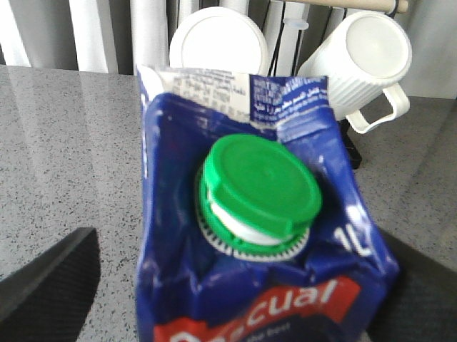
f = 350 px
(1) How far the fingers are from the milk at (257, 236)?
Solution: 38 millimetres
